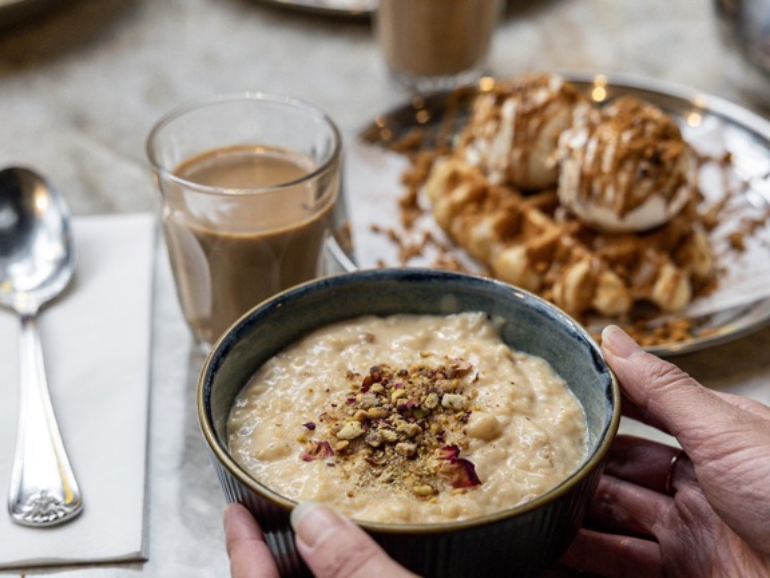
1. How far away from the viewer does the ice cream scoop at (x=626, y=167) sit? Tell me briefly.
The depth is 664 mm.
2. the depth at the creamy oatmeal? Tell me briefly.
Close to 519 mm.
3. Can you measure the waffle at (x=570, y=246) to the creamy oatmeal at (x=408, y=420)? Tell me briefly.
approx 189 mm
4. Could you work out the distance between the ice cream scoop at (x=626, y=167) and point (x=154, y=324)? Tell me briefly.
About 218 mm, straight-line.
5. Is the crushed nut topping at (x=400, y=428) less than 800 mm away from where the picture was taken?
yes
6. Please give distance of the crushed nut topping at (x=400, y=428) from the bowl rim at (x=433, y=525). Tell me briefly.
About 59 mm apart.
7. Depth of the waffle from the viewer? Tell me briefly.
Roughly 681 mm.
